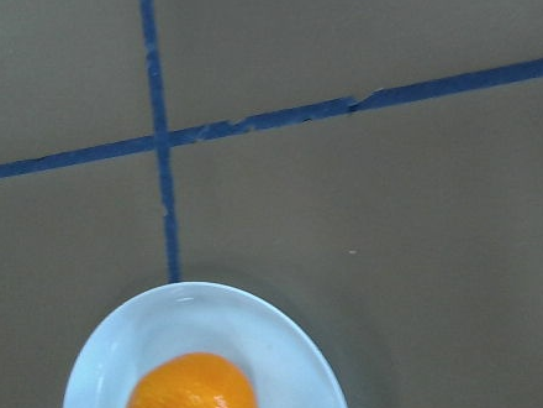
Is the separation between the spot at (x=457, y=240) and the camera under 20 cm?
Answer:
no
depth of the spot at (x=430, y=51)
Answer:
Maybe 29.3 cm.
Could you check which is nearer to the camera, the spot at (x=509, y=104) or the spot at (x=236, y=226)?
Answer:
The spot at (x=509, y=104) is the nearer one.
